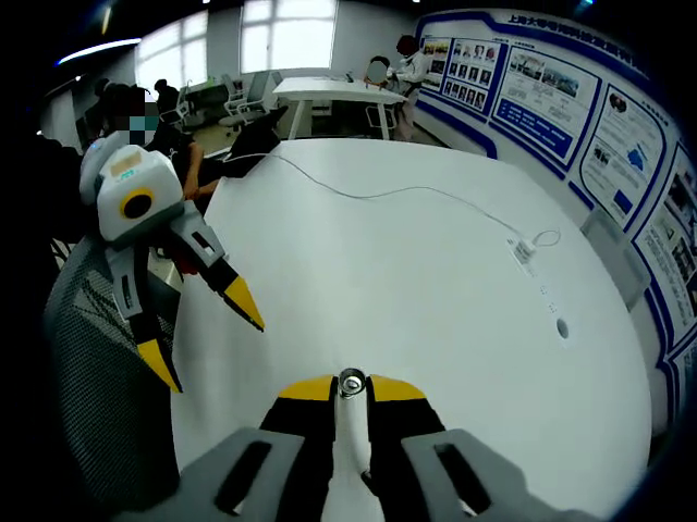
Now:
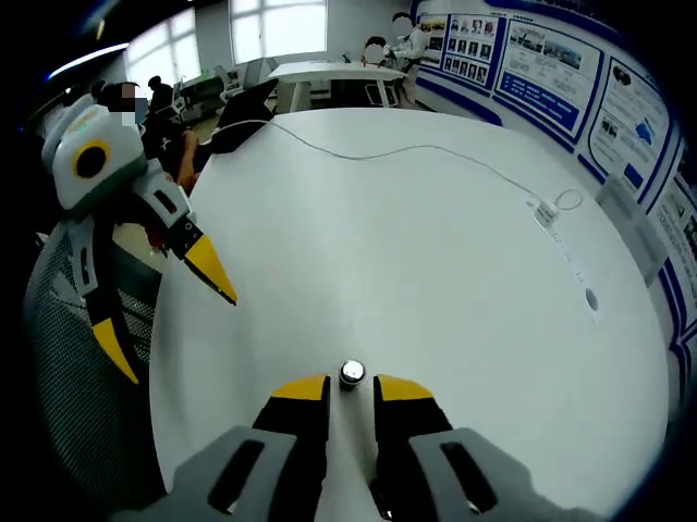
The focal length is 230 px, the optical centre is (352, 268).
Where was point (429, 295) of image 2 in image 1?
[413, 326]
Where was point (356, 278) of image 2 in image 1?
[354, 311]
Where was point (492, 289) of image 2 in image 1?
[466, 322]
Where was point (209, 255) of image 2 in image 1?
[244, 292]
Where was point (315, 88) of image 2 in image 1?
[316, 104]
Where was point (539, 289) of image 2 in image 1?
[509, 321]
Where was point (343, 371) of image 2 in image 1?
[345, 385]
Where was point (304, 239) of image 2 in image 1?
[311, 274]
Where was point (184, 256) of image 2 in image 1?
[221, 291]
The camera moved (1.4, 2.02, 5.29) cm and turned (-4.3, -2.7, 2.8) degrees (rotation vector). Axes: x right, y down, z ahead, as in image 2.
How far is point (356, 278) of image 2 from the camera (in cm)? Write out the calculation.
In image 1: (354, 311)
Lens distortion: small
With the camera's turn undone = (354, 311) rotated by (4.3, 2.7, -2.8) degrees = (366, 293)
Disparity in y = 293 − 278 = 15 px
Pixels from centre = 293 − 268 = 25 px
Depth = (focal length × move down − pixels from centre × move ahead) ÷ disparity = (230 × 2.02 − 25 × 5.29) ÷ 15 = (464.6 − 132.25) ÷ 15 = 332.35 ÷ 15 = 22.2 cm
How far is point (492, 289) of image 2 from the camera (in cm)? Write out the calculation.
In image 1: (466, 322)
Lens distortion: too large to triangulate
Depth ≈ 22.1 cm
